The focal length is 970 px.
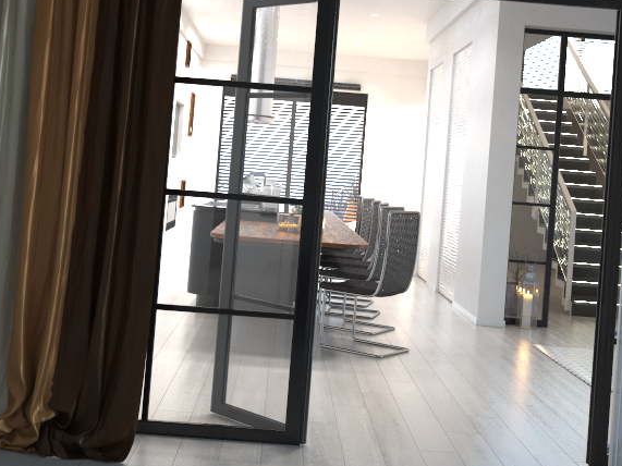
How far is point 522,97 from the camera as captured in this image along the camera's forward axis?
345 inches

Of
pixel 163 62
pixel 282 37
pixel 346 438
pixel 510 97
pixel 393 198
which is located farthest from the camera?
pixel 393 198

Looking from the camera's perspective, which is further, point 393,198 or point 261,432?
point 393,198

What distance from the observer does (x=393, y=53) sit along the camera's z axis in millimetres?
16159

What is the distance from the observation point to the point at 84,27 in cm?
400

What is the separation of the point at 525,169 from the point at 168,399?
5249 mm

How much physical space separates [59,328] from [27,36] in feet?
4.09

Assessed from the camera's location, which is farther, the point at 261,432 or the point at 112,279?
the point at 261,432

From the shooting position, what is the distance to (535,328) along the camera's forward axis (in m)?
8.71

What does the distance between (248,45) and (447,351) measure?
3.60 metres

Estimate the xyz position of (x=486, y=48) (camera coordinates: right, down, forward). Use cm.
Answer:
(165, -174, 900)

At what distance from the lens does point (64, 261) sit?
408 centimetres

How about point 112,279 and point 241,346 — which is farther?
point 241,346

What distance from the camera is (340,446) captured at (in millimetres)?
4512

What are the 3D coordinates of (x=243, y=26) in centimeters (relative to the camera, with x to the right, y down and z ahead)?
(-31, -94, 435)

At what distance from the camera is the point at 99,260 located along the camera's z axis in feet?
13.5

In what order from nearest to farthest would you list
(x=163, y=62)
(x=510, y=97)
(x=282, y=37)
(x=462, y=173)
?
(x=163, y=62), (x=282, y=37), (x=510, y=97), (x=462, y=173)

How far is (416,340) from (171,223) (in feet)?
11.9

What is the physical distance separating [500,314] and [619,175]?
173 inches

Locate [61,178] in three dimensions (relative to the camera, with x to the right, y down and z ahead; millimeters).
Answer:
(-1057, -233, 4074)

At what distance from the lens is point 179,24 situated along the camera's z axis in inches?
171

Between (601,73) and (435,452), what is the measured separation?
17.5ft

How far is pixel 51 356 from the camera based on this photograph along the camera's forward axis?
161 inches
